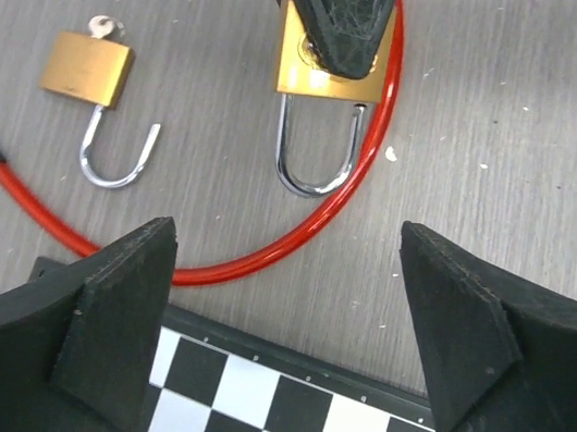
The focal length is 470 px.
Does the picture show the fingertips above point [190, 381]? Yes.
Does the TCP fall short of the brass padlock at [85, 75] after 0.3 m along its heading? No.
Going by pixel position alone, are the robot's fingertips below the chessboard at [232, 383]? No.
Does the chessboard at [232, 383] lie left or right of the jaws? left
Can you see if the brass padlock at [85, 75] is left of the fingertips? Yes.
